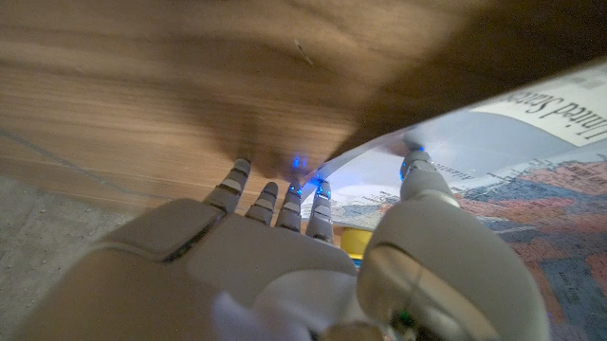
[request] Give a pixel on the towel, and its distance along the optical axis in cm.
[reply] Towel not found
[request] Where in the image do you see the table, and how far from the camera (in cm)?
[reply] (190, 85), 11.4 centimetres
